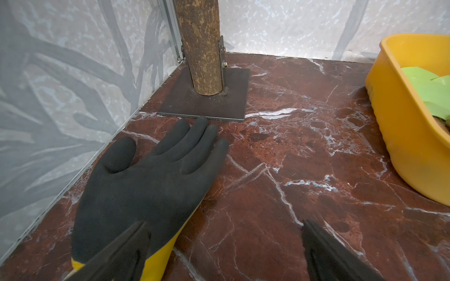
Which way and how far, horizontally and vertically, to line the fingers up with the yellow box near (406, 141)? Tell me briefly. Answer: 0.188 m right and 0.014 m up to line up with the yellow box near (406, 141).
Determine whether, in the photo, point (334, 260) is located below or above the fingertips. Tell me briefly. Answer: Point (334, 260) appears below the fingertips in the photo.
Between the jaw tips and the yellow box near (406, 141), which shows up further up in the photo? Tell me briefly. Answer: In the photo, the yellow box near (406, 141) appears further up.
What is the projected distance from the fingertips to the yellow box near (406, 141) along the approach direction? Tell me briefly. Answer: That'd be 0.081 m.
